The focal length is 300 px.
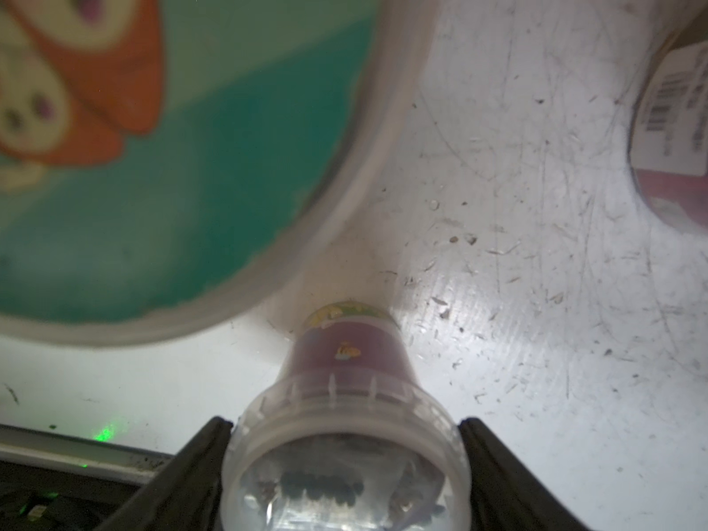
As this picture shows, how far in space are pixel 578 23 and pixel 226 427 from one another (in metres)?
0.17

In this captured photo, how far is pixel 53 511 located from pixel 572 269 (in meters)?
0.28

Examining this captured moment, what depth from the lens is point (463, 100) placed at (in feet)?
0.34

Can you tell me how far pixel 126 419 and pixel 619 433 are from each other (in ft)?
0.84

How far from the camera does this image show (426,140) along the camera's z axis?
10.9 centimetres

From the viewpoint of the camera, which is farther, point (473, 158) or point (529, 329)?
point (529, 329)

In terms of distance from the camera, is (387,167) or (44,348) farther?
(44,348)

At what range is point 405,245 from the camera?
4.81 inches

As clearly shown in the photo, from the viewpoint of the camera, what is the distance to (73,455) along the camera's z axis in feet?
0.52

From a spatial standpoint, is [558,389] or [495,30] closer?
[495,30]

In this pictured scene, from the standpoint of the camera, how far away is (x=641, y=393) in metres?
0.15

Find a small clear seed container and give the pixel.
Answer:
[344, 459]

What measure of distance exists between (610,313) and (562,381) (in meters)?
0.04

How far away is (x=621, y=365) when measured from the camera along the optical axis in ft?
0.47

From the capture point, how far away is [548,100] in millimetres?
105

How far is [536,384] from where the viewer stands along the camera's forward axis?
0.478 ft

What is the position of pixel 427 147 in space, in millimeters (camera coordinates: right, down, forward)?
(27, -41, 110)

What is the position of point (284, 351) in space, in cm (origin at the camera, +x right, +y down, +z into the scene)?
(-3.3, 3.8, 13.9)
